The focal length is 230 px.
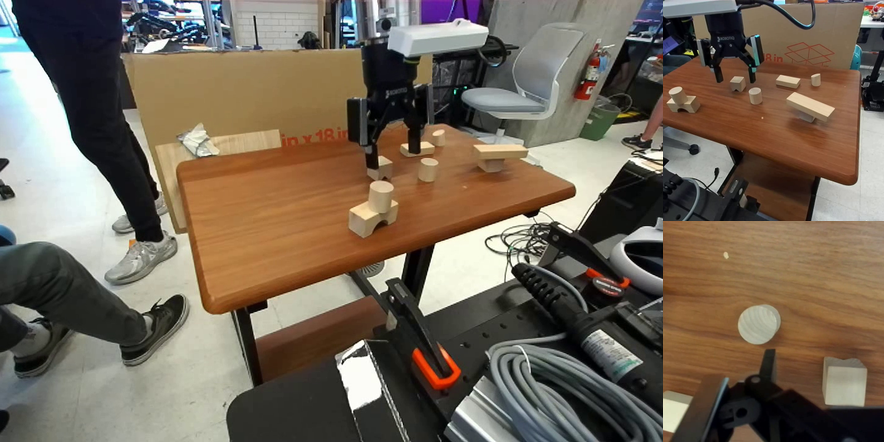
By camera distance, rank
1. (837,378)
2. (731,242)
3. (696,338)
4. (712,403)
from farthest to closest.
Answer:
(696,338) → (731,242) → (837,378) → (712,403)

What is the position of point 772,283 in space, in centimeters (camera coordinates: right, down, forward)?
(0.0, -4.2, 19.9)

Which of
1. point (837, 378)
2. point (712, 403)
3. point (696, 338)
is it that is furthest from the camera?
point (696, 338)

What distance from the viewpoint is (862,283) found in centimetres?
18.8

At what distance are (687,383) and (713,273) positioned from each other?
0.354ft

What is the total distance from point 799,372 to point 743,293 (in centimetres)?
8.9

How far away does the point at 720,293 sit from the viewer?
20.9 centimetres

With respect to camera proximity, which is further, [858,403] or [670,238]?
[670,238]

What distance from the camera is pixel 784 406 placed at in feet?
0.29

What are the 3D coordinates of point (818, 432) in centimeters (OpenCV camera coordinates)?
(1.5, 3.3, 7.3)

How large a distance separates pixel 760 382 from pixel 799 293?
0.350ft

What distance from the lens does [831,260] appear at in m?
0.19

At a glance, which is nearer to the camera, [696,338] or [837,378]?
[837,378]

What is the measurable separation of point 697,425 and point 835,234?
17.2 cm

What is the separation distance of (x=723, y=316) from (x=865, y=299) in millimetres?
129

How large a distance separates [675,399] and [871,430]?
185mm

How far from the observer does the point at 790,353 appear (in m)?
0.21

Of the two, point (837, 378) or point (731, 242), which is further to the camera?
point (731, 242)

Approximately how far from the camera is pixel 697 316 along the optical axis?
216mm

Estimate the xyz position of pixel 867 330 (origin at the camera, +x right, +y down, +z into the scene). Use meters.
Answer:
(0.084, -0.001, 0.194)

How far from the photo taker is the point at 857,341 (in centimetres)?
19.7

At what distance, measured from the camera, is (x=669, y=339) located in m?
0.22

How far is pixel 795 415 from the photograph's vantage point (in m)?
0.08
